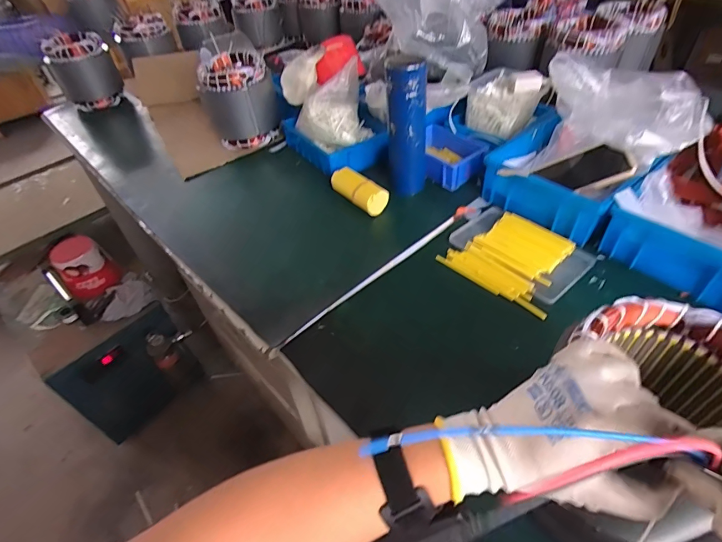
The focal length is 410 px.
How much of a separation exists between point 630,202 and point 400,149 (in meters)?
0.348

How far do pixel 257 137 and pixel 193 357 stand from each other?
784mm

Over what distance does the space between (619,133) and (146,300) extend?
116.0 centimetres

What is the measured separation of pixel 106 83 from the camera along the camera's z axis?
130.7 centimetres

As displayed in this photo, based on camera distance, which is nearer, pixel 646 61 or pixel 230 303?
pixel 230 303

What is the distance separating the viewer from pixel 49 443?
4.169 ft

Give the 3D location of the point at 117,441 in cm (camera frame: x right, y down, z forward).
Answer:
(-74.7, 52.3, 125.1)

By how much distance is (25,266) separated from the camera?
6.227 feet

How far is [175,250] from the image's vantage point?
783mm

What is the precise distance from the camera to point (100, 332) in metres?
1.099

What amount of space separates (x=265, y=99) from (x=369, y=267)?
20.77 inches

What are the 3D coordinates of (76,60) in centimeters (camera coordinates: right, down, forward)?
(-79.8, -59.0, 114.3)

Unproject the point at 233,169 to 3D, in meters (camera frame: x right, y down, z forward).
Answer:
(-0.285, -0.227, 0.911)

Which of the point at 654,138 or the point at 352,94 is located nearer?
the point at 654,138

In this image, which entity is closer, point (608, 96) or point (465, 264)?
point (465, 264)

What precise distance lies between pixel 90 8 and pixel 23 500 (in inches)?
68.56

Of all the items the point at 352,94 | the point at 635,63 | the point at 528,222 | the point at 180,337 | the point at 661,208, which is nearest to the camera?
the point at 661,208

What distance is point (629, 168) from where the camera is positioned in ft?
2.018

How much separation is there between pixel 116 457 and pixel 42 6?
6.148ft

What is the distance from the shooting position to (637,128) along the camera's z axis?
1.958ft

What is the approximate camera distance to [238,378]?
1408 mm

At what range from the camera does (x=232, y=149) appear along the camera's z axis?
3.092ft

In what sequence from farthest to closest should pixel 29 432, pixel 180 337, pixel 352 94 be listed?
pixel 29 432 → pixel 180 337 → pixel 352 94
